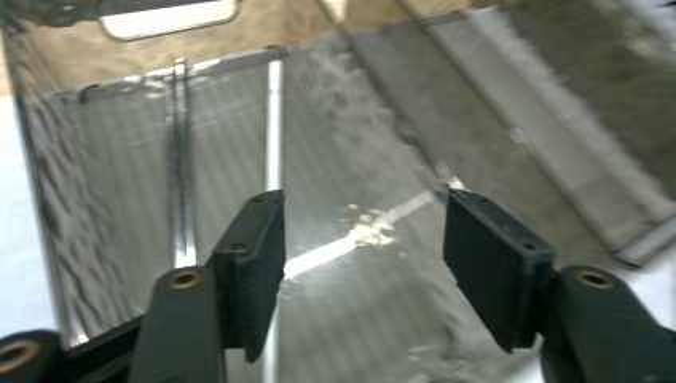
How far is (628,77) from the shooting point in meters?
0.249

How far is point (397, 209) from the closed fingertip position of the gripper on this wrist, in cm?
9.4

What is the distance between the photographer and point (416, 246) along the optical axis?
0.654 feet

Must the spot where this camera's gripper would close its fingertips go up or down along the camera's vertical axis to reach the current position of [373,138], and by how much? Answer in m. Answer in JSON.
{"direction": "up", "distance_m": 0.039}

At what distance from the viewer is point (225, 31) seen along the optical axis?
0.251 metres

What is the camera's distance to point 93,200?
178 mm

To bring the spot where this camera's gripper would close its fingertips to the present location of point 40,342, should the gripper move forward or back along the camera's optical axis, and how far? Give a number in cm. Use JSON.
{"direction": "back", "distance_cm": 6.0}

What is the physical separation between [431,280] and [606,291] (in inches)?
5.57

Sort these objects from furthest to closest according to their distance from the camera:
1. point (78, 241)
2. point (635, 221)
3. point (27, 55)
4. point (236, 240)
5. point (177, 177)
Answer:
point (635, 221) > point (177, 177) > point (27, 55) > point (78, 241) > point (236, 240)

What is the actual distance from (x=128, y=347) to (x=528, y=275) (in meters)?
0.078

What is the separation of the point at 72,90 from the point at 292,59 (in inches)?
5.90

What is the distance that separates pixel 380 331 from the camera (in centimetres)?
19.1

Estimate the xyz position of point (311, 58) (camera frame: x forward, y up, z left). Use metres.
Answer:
(0.237, 0.092, 0.018)

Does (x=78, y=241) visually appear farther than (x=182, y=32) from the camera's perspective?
No

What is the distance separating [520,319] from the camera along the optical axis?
7.3cm

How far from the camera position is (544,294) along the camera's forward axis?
0.070 meters

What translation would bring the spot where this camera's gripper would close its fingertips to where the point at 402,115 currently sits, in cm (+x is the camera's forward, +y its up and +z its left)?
(5.8, 4.5, -2.2)

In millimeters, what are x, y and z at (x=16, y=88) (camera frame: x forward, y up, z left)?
(140, 42, 130)

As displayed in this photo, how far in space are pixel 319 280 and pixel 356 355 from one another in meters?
0.044

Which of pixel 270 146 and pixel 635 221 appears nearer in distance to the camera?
pixel 270 146

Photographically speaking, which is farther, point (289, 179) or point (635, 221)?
point (635, 221)

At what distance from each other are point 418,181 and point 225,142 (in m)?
0.131

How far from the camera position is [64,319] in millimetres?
105

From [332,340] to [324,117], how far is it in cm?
14.9

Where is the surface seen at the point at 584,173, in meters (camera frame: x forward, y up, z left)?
(0.275, 0.015, -0.197)

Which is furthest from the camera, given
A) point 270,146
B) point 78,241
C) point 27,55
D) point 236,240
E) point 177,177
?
point 270,146

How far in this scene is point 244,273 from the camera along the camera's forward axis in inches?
2.66
